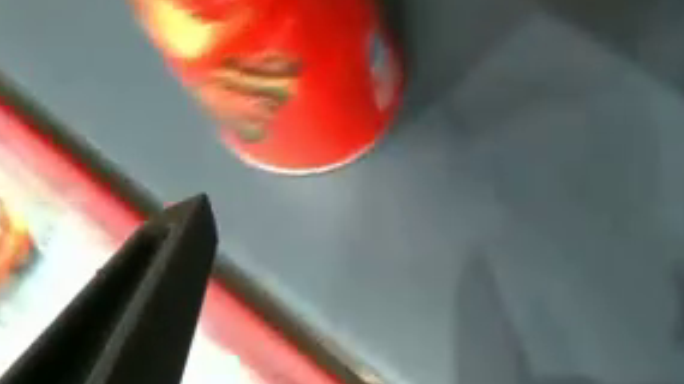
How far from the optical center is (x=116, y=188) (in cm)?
30.6

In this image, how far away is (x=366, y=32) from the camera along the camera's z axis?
0.814 ft

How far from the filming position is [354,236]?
0.276 meters

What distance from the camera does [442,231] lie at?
270 millimetres

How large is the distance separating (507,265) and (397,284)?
0.038 metres

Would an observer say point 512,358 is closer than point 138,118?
Yes

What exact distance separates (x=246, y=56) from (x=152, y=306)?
0.136 metres

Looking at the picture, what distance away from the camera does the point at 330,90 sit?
0.819ft

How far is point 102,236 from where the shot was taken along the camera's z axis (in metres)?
0.297

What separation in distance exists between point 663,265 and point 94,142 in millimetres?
210

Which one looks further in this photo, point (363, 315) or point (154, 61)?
point (154, 61)

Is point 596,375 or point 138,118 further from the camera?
point 138,118

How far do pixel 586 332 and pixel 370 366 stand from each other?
7.2 cm

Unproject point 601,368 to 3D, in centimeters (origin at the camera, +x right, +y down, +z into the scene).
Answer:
(8.3, 5.7, 24.0)

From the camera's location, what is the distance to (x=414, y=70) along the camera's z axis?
0.298 meters

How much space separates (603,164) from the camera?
26.8cm

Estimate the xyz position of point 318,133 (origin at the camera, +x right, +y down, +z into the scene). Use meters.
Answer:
(-0.007, -0.019, 0.265)

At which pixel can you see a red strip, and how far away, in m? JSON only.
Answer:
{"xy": [255, 337], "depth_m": 0.272}
